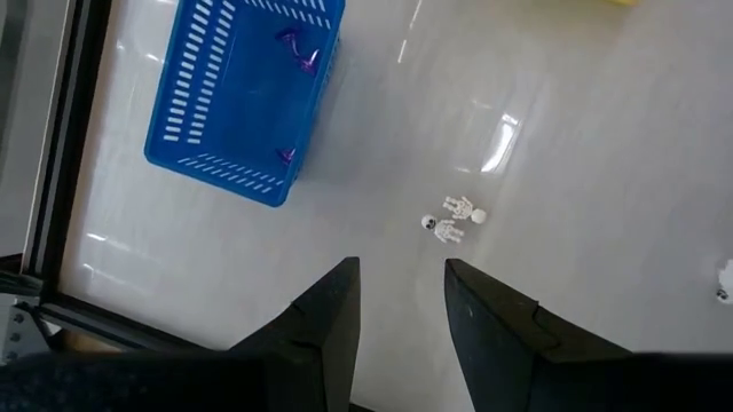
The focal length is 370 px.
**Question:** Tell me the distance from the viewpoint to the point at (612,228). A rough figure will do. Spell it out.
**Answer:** twenty-nine centimetres

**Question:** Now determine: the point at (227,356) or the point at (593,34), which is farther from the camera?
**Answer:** the point at (593,34)

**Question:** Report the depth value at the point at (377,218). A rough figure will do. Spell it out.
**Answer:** thirty-one centimetres

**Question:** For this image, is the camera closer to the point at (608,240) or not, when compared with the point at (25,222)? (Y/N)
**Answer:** Y

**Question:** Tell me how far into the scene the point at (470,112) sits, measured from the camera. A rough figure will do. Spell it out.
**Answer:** twenty-nine centimetres

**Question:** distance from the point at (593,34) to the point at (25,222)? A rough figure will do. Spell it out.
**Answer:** fifty-four centimetres

